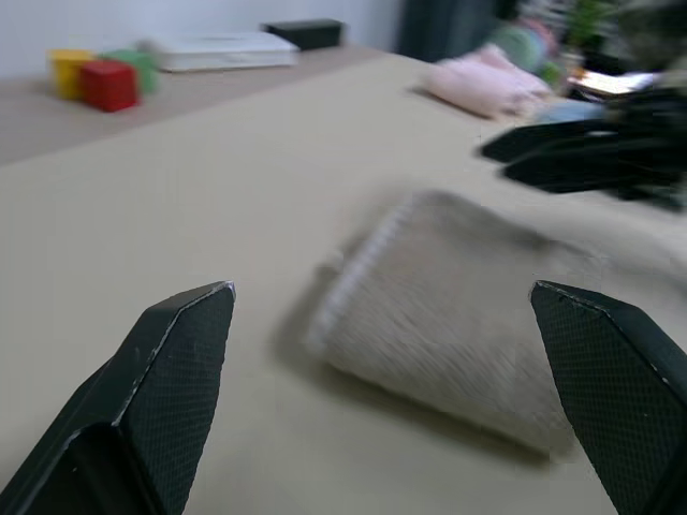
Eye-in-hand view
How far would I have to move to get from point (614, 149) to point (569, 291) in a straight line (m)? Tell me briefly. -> About 0.189 m, straight-line.
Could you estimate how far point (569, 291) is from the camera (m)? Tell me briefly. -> Estimated at 0.090 m.
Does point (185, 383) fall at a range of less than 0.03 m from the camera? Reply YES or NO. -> NO
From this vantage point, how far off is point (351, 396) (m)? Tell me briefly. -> Roughly 0.182 m from the viewpoint.
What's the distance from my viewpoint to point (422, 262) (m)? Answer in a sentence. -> I'd estimate 0.219 m.
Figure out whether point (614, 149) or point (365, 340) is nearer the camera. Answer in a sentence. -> Point (365, 340) is nearer.
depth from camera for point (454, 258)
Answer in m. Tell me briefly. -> 0.226 m, roughly.
